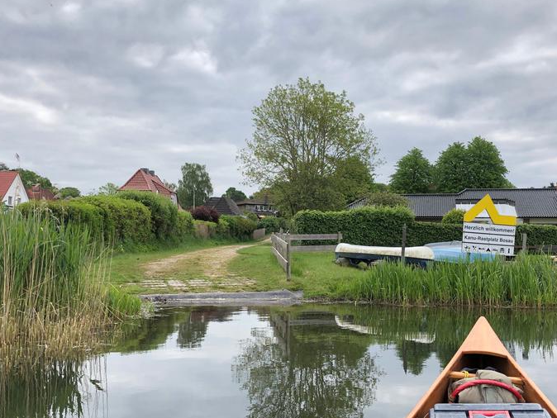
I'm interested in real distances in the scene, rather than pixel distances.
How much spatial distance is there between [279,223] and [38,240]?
147 feet

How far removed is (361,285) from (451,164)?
53.1 meters

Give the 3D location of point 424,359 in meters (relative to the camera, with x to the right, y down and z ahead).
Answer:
(1.87, 1.94, 7.01)

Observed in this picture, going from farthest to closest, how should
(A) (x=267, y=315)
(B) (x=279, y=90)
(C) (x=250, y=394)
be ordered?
(B) (x=279, y=90) > (A) (x=267, y=315) > (C) (x=250, y=394)

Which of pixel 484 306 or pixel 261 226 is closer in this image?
pixel 484 306

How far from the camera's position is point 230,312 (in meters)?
11.1

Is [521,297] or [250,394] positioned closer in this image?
[250,394]

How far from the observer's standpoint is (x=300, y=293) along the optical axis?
13.1m

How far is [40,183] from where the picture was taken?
789cm

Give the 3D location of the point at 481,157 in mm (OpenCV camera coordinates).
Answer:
(22714, -5779, 61265)

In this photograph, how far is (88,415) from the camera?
16.2 feet

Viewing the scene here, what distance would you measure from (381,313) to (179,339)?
4.55m

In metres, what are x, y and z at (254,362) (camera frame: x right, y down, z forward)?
(-0.30, 1.89, 6.81)

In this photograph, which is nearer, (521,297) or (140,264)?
(521,297)

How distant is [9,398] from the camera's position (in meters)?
5.30

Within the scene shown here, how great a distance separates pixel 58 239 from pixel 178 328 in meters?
2.71

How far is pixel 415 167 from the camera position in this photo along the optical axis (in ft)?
217

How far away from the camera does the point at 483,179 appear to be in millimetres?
60288

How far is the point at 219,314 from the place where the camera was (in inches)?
429

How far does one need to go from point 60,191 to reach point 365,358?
16.4 ft

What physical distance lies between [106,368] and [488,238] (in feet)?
28.1

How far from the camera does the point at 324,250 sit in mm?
20432

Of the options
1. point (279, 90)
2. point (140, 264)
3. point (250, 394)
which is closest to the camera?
point (250, 394)
